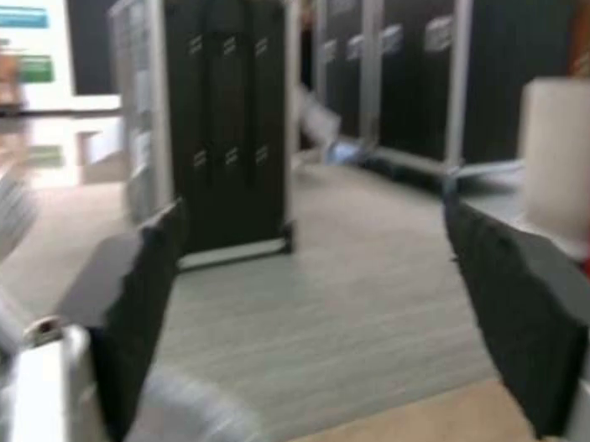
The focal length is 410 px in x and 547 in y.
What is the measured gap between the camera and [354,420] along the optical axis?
0.813 metres

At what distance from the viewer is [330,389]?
89.2 centimetres

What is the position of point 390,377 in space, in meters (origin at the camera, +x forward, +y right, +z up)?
(0.930, 0.216, -0.268)

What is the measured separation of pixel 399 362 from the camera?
98.1 centimetres

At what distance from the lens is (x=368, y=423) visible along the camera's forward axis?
2.632ft

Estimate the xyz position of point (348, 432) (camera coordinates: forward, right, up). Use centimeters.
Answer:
(78.5, 10.2, -30.6)

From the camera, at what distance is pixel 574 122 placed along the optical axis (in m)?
1.285

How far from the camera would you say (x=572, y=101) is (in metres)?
1.282

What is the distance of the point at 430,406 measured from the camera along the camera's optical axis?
33.36 inches

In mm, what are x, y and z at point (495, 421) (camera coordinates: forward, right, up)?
(815, 398, -300)

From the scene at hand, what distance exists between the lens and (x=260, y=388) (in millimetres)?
895

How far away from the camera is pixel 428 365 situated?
0.978m

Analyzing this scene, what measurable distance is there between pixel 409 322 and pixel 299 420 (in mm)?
467
